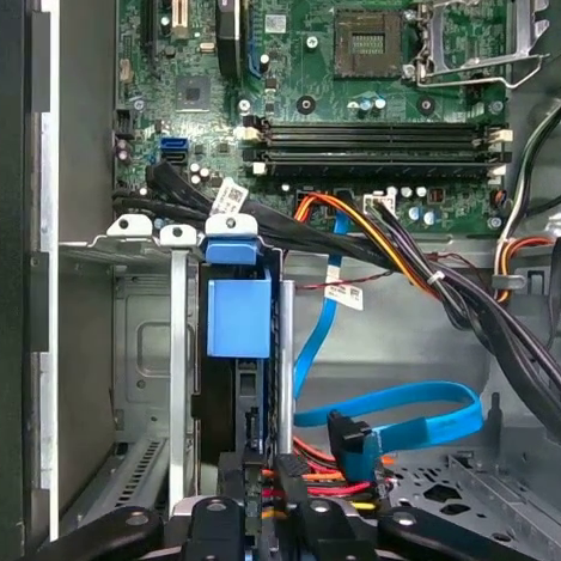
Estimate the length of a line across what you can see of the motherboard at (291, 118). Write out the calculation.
True size ≈ 24.1 cm
Endpoints: (117, 118), (505, 118)
Apparent size = 505 - 117 = 388 px
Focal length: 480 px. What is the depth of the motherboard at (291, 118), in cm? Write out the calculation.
Distance = focal length × true size / apparent size = 480 × 24.1 / 388 = 29.8 cm
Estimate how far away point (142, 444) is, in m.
0.293
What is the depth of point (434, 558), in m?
0.097
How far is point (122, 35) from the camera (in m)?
0.299
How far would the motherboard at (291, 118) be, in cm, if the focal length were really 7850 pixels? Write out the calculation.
Distance = focal length × true size / apparent size = 7850 × 24.1 / 388 = 487.6 cm
